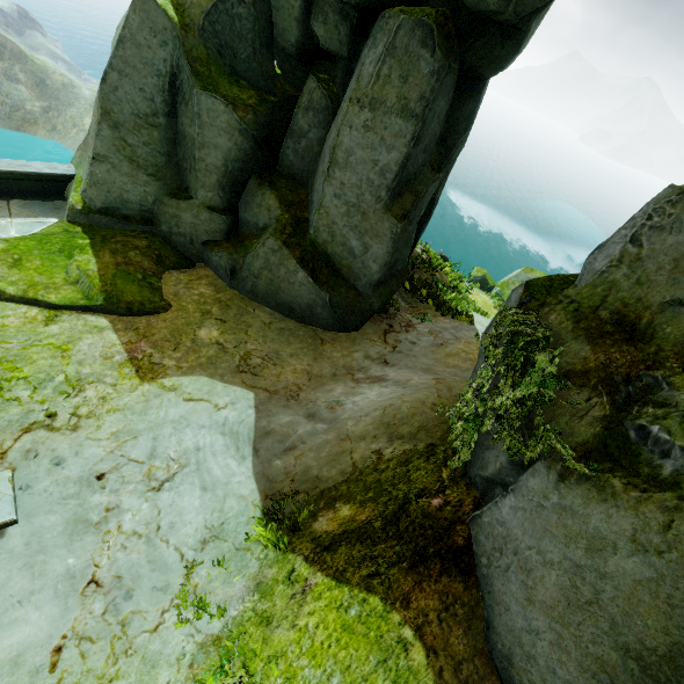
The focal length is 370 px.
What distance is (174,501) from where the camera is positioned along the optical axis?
5930 millimetres

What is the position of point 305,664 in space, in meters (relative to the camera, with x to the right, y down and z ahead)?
(-0.41, 3.68, 4.23)

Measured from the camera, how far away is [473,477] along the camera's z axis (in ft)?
15.5

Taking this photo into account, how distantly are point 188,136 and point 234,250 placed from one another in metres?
3.00

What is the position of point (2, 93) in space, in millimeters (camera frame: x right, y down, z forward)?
(-30247, -22205, 34050)

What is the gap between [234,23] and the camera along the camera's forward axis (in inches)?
354

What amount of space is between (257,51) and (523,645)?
1244 centimetres

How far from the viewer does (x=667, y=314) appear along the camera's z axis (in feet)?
13.5

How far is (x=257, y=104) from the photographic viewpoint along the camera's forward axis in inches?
375

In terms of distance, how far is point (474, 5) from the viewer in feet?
21.5

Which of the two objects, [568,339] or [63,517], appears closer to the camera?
[568,339]

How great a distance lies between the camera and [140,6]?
8.09 m

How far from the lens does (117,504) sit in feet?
18.6

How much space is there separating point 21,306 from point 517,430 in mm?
9342

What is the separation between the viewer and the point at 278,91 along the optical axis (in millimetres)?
10223

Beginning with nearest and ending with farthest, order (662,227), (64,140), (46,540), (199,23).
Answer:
1. (662,227)
2. (46,540)
3. (199,23)
4. (64,140)

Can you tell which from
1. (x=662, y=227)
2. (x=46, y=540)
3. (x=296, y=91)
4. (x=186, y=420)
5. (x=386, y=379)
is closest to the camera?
(x=662, y=227)

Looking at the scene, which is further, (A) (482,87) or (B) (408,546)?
(A) (482,87)

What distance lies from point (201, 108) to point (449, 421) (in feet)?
29.6

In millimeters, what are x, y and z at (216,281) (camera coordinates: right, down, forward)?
(-3375, -1635, 10099)

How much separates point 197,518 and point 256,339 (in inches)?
165

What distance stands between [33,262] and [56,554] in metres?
6.43

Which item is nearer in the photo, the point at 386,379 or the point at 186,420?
the point at 186,420
